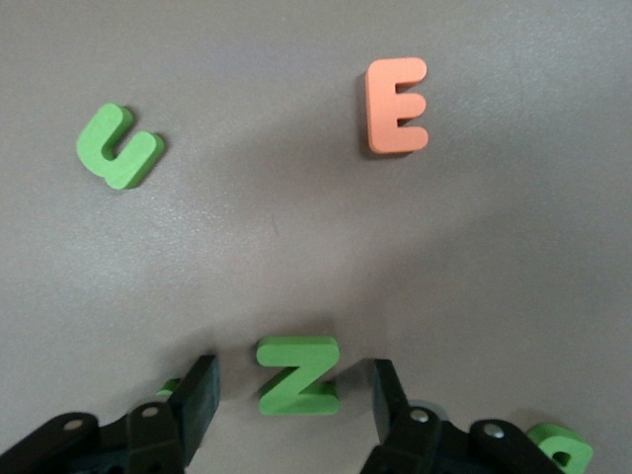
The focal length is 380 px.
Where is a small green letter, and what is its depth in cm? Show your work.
Pixel: (292, 394)
Edges: (298, 337), (298, 414)
Apparent size = 414 - 337 = 77 px
Real size ≈ 3.1 cm
Distance from the camera = focal length × real size / apparent size = 380 × 3.1 / 77 = 15.3 cm
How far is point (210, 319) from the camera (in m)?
0.15
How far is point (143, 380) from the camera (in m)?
0.15
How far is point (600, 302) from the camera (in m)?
0.15
